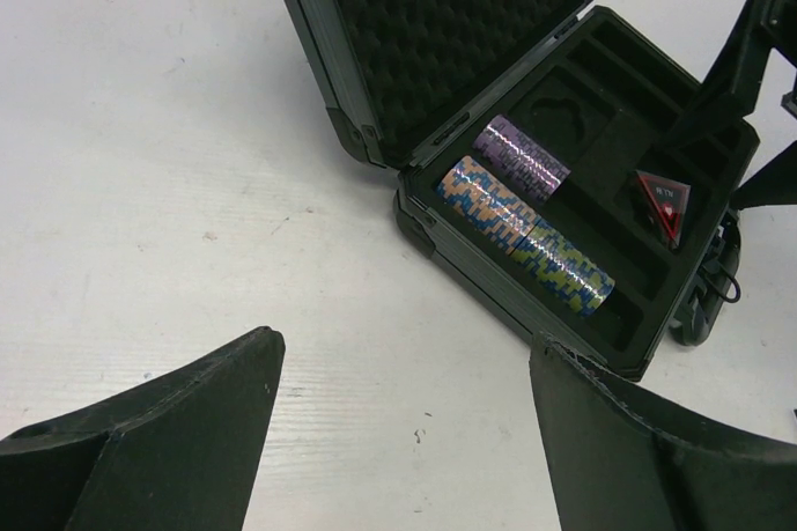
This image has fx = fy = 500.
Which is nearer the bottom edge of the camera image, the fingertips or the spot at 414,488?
the spot at 414,488
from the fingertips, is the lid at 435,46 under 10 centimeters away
nope
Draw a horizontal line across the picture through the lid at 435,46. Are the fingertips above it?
nope
